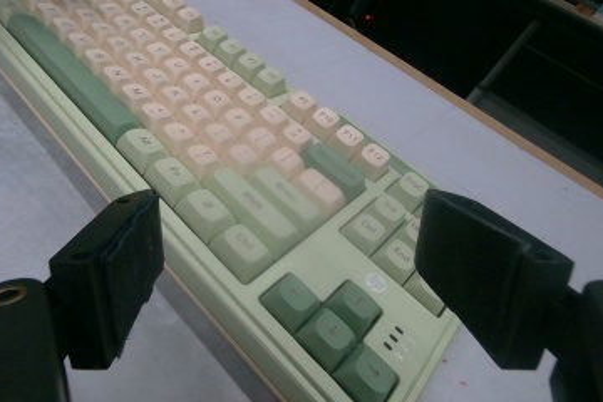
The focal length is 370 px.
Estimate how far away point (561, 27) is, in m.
0.930
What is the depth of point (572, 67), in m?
1.259
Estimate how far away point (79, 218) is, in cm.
16.8
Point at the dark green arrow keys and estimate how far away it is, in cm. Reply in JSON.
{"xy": [330, 322], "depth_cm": 13.6}
